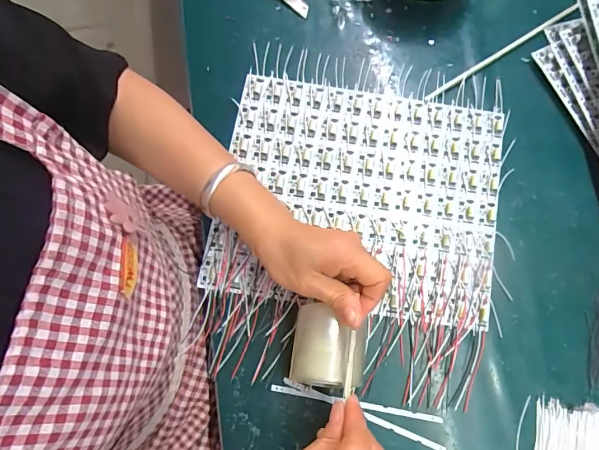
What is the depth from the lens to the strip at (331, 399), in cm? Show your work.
Edge pixels: (271, 386), (443, 421)
Physical size across the view ≈ 16.4 cm
Size in pixels = √((443 - 271)² + (421 - 386)²) = 176 px
Focal length ≈ 390 px
Depth = focal length × physical size / size in pixels = 390 × 16.4 / 176 = 36.3 cm
